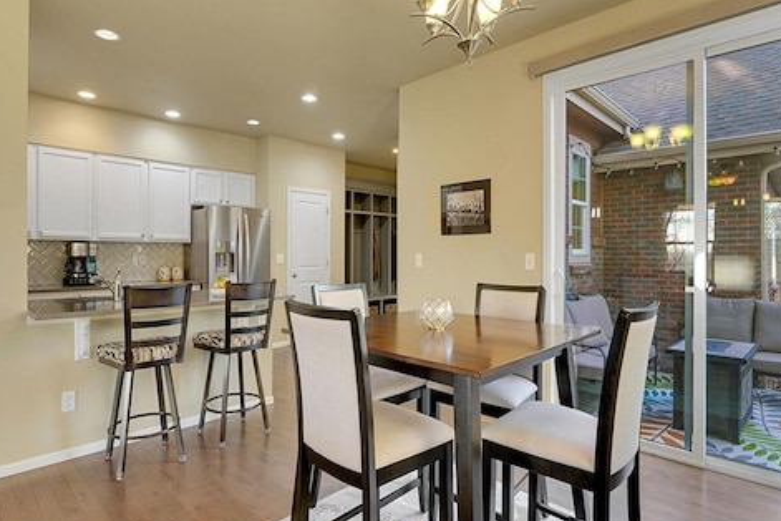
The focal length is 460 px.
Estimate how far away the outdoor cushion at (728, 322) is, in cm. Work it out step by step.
Opposite edges: (706, 319), (754, 319)
Real size ≈ 27.8 cm
Size in pixels = 754 - 706 = 48 px
Depth = focal length × real size / size in pixels = 460 × 27.8 / 48 = 266.4 cm
